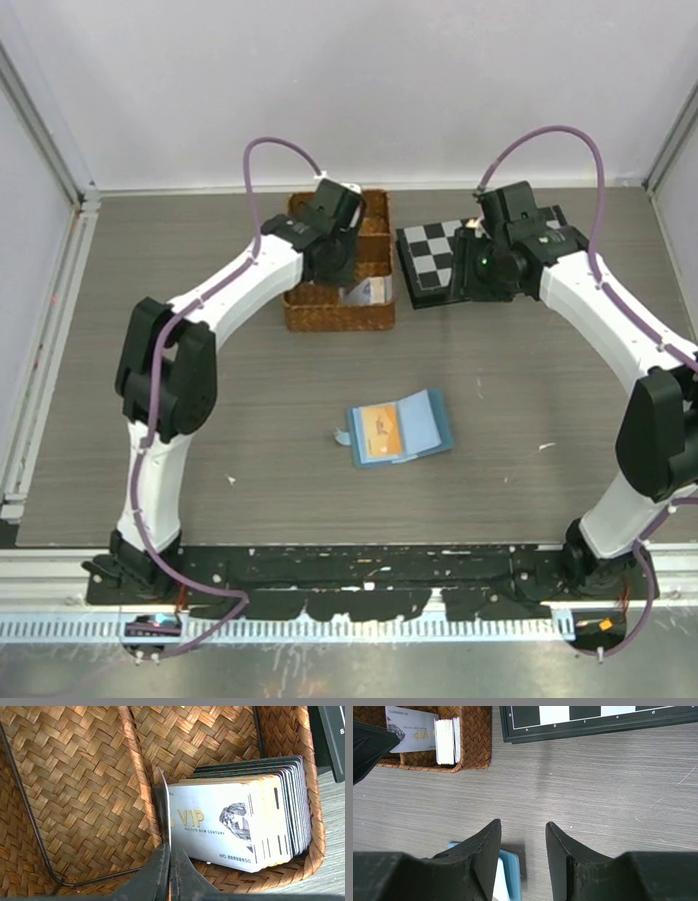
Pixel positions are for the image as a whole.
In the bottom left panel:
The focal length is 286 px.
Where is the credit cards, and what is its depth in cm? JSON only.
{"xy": [254, 822], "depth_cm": 16.2}
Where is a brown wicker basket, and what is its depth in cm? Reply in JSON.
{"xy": [72, 762], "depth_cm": 22.4}
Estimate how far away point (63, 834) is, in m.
0.237
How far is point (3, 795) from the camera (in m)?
0.198
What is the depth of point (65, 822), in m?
0.235
